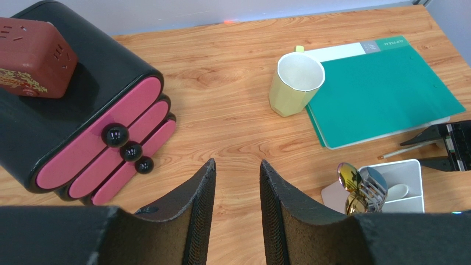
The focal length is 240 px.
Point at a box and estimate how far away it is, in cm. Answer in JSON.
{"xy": [399, 172], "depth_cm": 35.5}
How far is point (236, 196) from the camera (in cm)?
42.2
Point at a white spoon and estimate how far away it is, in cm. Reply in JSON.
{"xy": [398, 191], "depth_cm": 35.9}
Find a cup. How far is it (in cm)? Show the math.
Pixel: (300, 74)
Opposite edges: (271, 108), (313, 57)
Size in pixels = sqrt((313 - 271)^2 + (108 - 57)^2) = 66 px
Physical size: about 11.8 cm
Depth = focal length * physical size / size in pixels = 240 * 11.8 / 66 = 42.9 cm
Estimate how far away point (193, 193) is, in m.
0.090
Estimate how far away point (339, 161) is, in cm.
46.7
